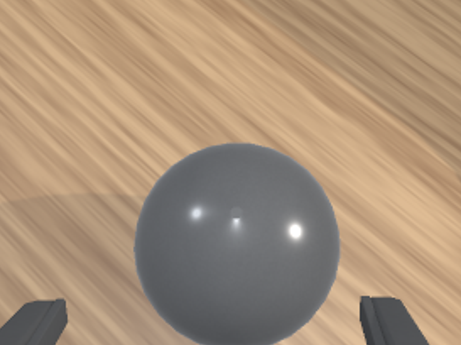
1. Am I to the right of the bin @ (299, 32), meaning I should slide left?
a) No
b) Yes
a
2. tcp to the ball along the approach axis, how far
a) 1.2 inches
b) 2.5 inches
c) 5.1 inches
a
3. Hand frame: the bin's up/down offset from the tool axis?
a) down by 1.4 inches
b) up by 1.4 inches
b
